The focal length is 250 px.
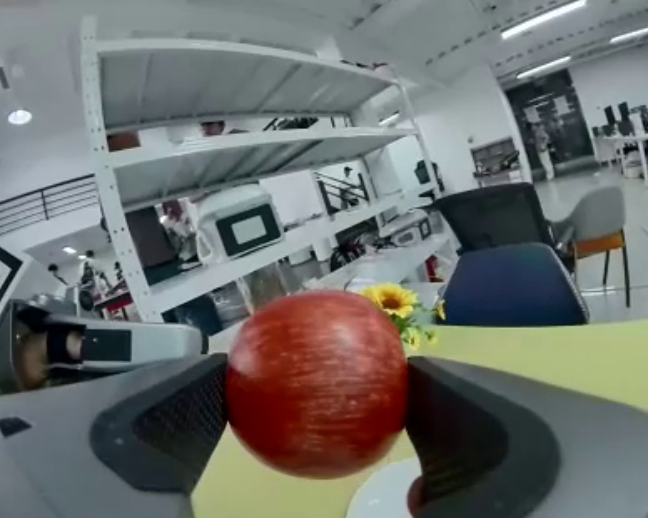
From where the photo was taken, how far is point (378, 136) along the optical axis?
136.7 cm

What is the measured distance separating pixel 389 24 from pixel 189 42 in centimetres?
242.6

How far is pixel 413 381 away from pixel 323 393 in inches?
1.42

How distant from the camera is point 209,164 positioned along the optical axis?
948 mm

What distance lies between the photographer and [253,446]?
0.256 ft

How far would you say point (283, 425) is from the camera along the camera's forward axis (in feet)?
0.242

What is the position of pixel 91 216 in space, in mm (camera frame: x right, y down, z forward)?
(-5093, -822, 4221)

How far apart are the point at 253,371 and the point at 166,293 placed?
67.4 centimetres

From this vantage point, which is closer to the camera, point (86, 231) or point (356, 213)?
point (356, 213)

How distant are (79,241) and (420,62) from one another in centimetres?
745.6

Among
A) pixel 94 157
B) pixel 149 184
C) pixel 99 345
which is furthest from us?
pixel 149 184

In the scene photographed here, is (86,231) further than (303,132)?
Yes

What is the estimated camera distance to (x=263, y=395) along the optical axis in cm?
7.6

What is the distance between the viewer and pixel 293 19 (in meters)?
1.549

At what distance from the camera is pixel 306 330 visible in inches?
3.14

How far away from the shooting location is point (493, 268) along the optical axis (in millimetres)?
683

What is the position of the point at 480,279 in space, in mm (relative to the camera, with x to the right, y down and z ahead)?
(472, 70, 700)

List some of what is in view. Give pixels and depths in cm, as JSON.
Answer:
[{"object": "fruit", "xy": [318, 380], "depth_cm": 7.4}]
